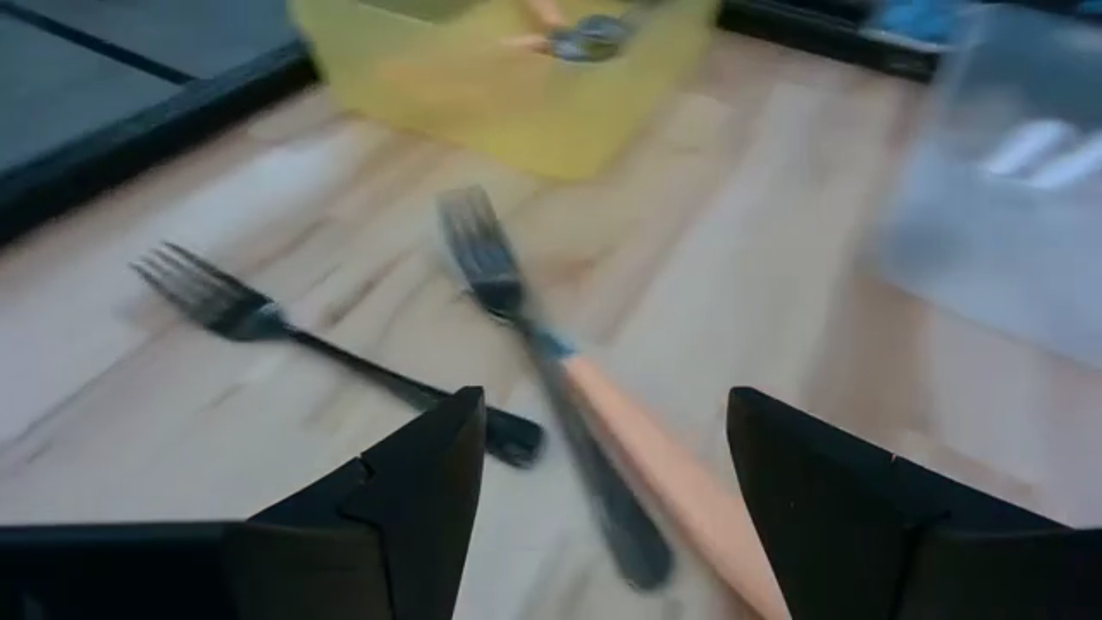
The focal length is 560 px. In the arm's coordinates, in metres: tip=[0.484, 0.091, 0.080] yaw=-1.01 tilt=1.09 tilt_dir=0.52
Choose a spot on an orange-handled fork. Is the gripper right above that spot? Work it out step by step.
Orange-handled fork: pixel (663, 474)
Going straight down, the gripper lands at: (573, 558)
Gap right in the picture ≈ 0.029 m
Gap up in the picture ≈ 0.024 m
Picture right, in the arm's axes = (cos(yaw), sin(yaw)) = (cos(-1.01), sin(-1.01)) = (0.532, -0.847)
Picture up, in the arm's axes = (-sin(yaw), cos(yaw)) = (0.847, 0.532)
Move = gap right × picture right + gap up × picture up = 0.029 × (0.532, -0.847) + 0.024 × (0.847, 0.532) = (0.036, -0.012) m
New position = tip + move = (0.484, 0.091) + (0.036, -0.012) = (0.520, 0.079) m
Distance to move = √(0.036² + (-0.012)²) = 0.038 m
Lined up (within 0.02 m)? 0.038 ≥ 0.02, so no
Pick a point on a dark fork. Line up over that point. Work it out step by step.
Dark fork: pixel (593, 474)
Going straight down, the gripper lands at: (573, 558)
Gap right in the picture ≈ 0.008 m
Gap up in the picture ≈ 0.027 m
Picture right, in the arm's axes = (cos(yaw), sin(yaw)) = (cos(-1.01), sin(-1.01)) = (0.532, -0.847)
Picture up, in the arm's axes = (-sin(yaw), cos(yaw)) = (0.847, 0.532)
Move = gap right × picture right + gap up × picture up = 0.008 × (0.532, -0.847) + 0.027 × (0.847, 0.532) = (0.027, 0.008) m
New position = tip + move = (0.484, 0.091) + (0.027, 0.008) = (0.511, 0.099) m
Distance to move = √(0.027² + 0.008²) = 0.028 m
Already lined up (within 0.02 m)? 0.028 ≥ 0.02, so no
